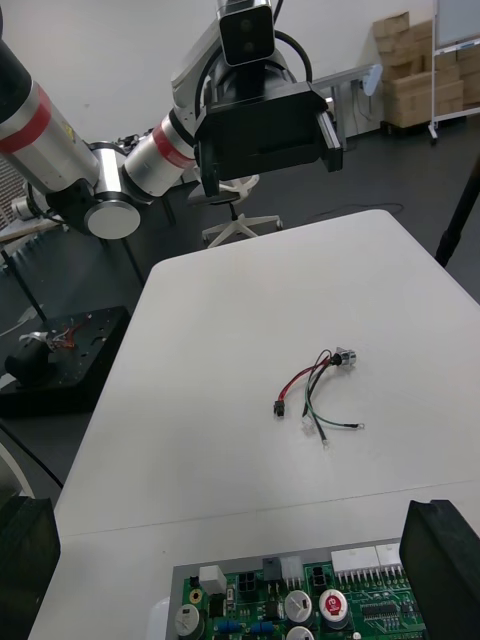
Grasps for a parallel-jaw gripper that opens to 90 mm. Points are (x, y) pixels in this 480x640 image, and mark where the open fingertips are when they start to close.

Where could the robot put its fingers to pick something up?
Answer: [[329, 347], [354, 372]]

